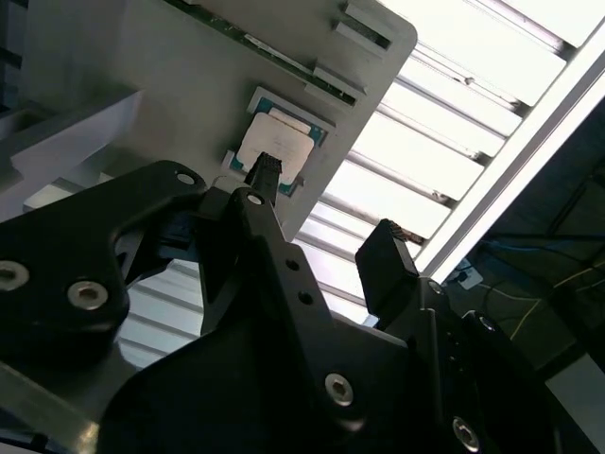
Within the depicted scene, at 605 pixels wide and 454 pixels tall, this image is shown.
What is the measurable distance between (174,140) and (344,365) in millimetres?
234

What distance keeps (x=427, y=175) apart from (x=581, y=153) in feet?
3.69

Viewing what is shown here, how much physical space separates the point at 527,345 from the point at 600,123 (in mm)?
910

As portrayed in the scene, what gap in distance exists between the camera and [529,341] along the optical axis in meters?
1.50

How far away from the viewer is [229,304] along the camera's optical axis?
0.10 metres

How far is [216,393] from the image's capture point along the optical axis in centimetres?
6.4

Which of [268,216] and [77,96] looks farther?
[77,96]

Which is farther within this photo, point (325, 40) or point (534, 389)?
point (325, 40)

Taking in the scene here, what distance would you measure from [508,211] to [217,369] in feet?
4.37

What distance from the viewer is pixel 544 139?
0.26 metres

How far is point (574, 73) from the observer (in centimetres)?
23.7

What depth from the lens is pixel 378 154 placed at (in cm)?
27.1

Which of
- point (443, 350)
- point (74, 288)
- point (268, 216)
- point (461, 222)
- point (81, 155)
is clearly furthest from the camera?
point (461, 222)

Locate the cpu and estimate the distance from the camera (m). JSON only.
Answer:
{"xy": [278, 148], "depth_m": 0.249}

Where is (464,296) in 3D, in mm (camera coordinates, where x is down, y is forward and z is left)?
(272, 1406, -616)

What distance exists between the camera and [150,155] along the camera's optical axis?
0.27 m

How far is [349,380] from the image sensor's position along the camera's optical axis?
0.07 metres

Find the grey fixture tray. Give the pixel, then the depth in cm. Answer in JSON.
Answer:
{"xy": [141, 57], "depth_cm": 23.7}

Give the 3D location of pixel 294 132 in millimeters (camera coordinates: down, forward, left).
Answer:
(-59, 244, 4)
